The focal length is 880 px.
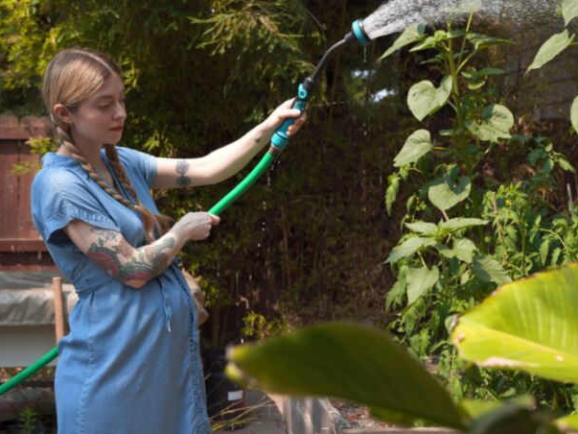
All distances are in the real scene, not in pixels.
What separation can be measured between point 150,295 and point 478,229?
105 cm

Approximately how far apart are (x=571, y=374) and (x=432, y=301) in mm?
1913

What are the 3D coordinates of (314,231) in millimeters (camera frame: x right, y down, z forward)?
(158, 90, 5315)

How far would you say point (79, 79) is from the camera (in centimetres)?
223

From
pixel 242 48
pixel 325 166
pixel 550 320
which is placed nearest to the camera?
pixel 550 320

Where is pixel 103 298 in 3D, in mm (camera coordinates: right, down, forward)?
(-468, 204, 2229)

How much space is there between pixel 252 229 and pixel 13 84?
2722 millimetres

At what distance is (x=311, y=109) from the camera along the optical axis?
5039mm

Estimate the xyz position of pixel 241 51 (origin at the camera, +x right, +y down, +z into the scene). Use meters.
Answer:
(-0.24, -0.84, 4.45)

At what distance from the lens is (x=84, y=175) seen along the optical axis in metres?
2.25

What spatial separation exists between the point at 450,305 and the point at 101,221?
101 centimetres

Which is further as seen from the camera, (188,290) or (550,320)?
(188,290)

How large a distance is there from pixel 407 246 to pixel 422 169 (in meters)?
0.36

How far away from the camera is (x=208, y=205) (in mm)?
4908

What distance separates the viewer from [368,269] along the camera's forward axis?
5.22 m

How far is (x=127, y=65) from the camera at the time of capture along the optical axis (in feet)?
16.0

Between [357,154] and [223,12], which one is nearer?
[223,12]

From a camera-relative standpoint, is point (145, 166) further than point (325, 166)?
No

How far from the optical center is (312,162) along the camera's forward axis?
5.20 metres

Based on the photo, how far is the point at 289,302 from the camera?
208 inches

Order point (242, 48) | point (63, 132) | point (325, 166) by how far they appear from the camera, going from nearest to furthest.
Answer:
point (63, 132) < point (242, 48) < point (325, 166)

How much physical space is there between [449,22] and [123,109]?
1.00 meters

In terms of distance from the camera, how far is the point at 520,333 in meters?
0.94
